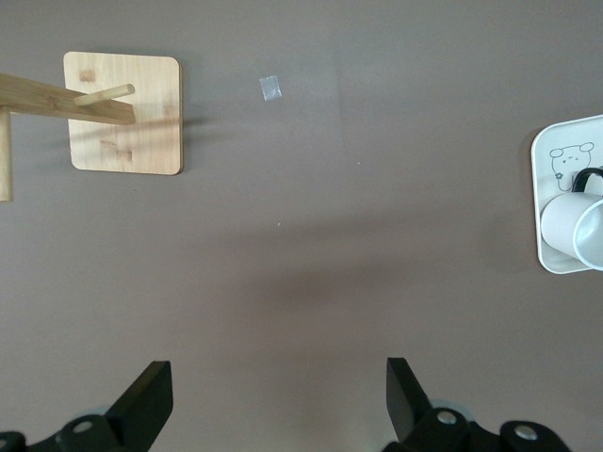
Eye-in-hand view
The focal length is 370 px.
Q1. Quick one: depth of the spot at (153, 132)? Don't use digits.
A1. twenty inches

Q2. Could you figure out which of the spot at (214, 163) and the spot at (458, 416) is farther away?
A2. the spot at (214, 163)

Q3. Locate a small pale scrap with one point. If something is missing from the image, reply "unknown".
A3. (271, 88)

